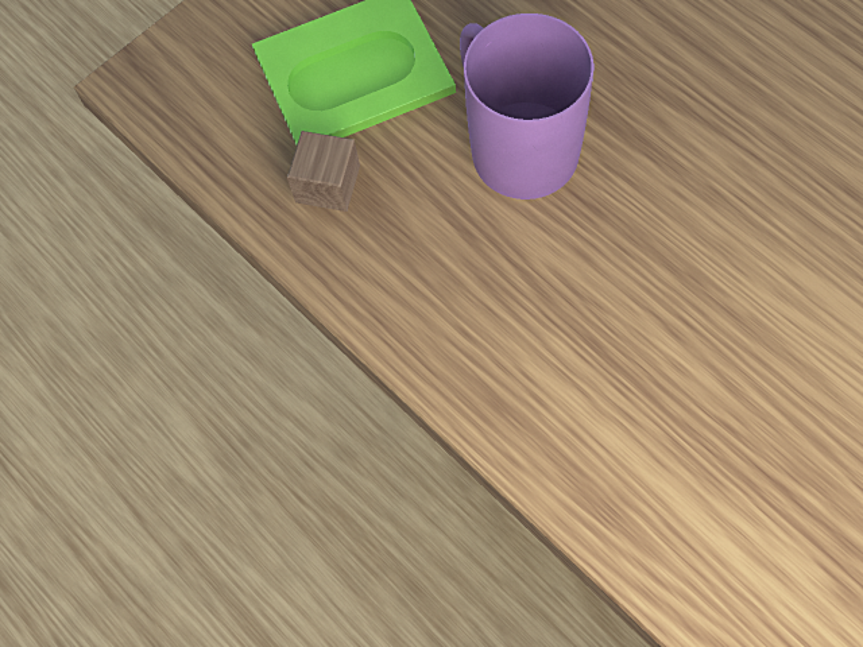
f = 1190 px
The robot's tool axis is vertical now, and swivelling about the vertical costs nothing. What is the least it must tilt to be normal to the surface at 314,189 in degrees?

89 deg

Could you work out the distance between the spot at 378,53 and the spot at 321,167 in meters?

0.13 metres

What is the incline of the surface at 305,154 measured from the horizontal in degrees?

0 deg

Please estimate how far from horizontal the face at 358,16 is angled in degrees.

0 deg

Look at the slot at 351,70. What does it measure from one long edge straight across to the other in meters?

0.05 metres

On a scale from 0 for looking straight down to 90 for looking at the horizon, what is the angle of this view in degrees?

23 deg

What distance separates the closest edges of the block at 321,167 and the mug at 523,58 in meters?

0.08 metres

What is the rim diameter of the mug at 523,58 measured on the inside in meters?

0.08 metres

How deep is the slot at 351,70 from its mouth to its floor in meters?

0.01 metres

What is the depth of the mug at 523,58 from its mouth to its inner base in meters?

0.10 metres

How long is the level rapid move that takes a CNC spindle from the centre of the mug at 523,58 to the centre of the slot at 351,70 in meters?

0.15 metres

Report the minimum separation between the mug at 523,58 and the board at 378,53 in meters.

0.02 metres

